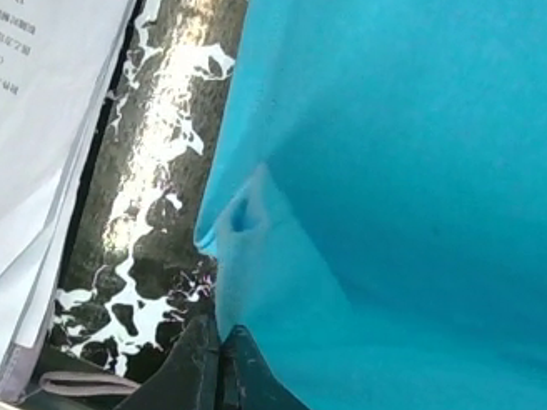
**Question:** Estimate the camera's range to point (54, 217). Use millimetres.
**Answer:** 264 millimetres from the camera.

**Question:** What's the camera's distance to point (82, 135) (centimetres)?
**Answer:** That's 25.3 centimetres.

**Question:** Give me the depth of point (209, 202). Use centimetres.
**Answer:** Close to 26.0 centimetres.

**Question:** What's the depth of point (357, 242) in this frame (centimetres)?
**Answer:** Somewhere near 26.2 centimetres.

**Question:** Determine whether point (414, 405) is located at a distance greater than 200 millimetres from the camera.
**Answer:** Yes.

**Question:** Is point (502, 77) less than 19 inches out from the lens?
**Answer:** Yes.

